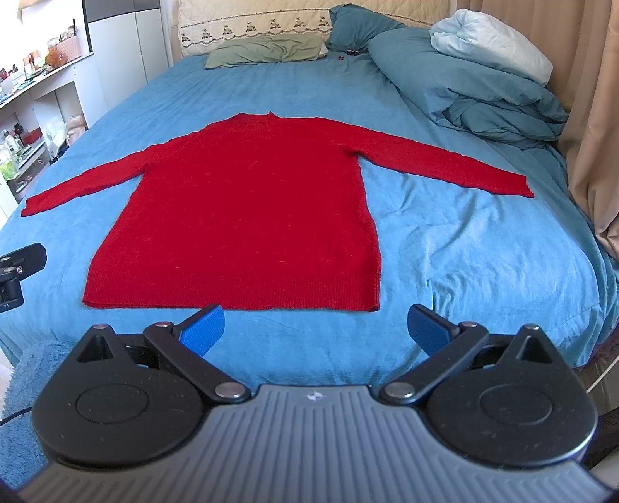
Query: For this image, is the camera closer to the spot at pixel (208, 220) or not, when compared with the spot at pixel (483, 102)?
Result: Yes
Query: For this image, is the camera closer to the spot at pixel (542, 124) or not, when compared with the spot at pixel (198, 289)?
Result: No
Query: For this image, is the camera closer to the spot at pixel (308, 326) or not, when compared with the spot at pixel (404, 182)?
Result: Yes
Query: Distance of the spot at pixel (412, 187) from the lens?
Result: It's about 0.536 meters away.
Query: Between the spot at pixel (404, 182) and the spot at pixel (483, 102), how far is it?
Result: Around 0.422 meters, point to point.
